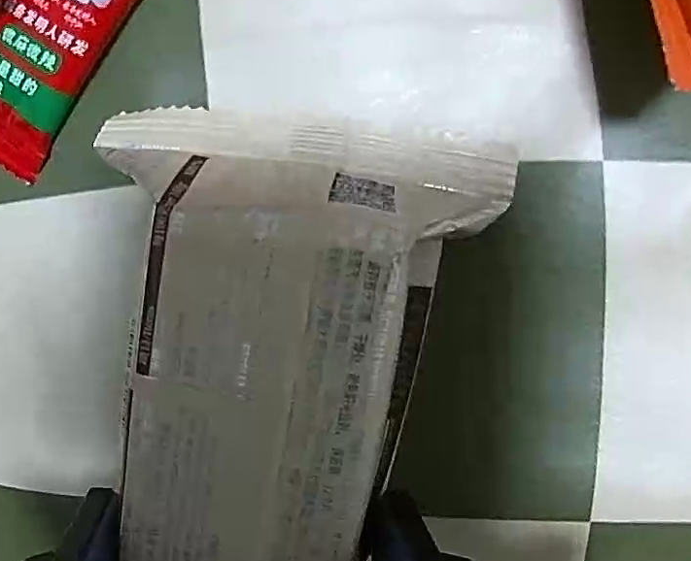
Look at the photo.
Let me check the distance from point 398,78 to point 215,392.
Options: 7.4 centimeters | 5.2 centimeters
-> 7.4 centimeters
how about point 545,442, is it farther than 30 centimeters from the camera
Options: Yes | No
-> No
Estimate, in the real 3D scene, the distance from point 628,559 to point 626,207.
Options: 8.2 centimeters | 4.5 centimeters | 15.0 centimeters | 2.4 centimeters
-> 8.2 centimeters
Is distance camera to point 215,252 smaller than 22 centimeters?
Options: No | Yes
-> Yes
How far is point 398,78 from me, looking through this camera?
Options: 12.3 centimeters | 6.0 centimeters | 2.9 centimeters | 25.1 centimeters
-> 12.3 centimeters
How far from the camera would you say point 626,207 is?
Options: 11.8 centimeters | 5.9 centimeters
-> 11.8 centimeters
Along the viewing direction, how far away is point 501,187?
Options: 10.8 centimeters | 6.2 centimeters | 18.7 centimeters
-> 10.8 centimeters
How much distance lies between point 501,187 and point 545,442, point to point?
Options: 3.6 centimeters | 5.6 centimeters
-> 5.6 centimeters
